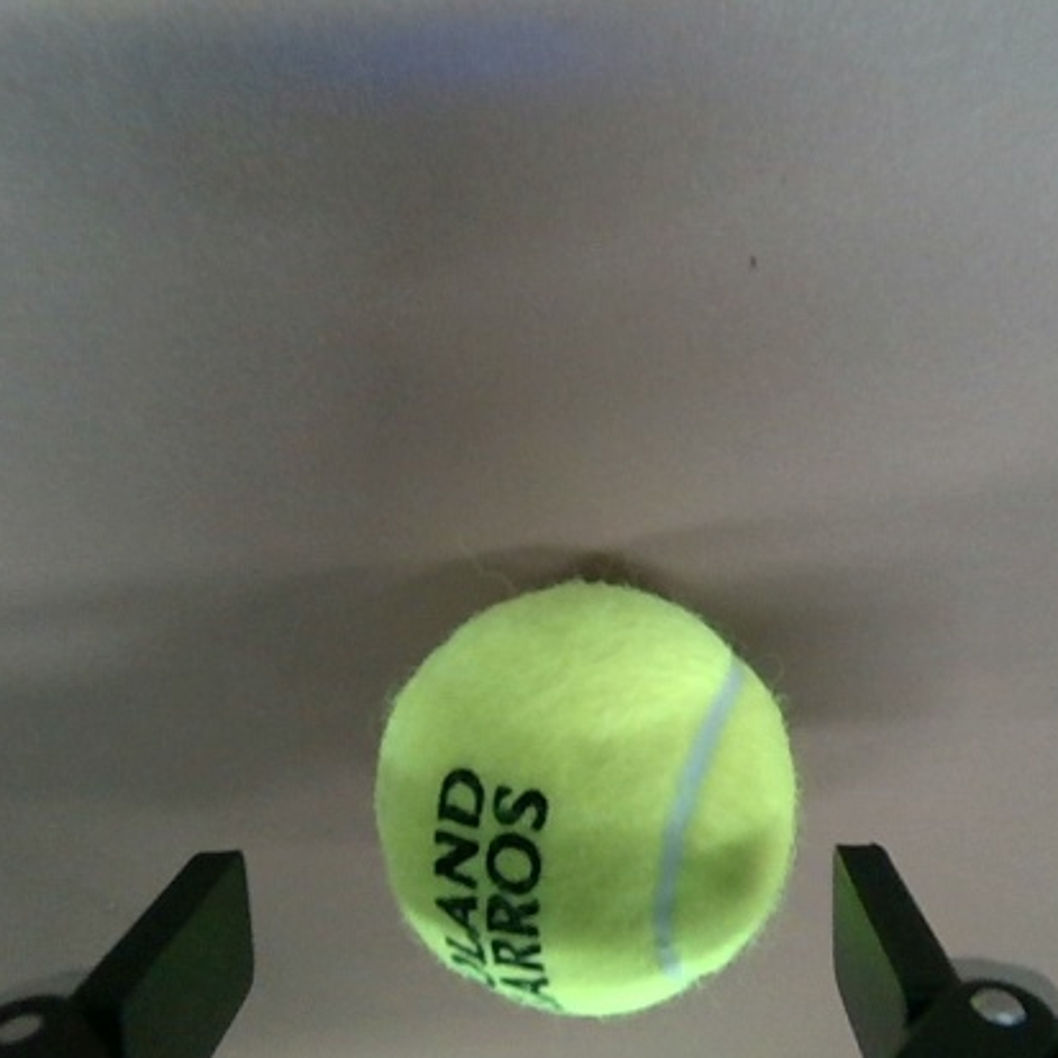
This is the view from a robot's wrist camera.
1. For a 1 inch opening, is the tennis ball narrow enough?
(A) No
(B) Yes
A
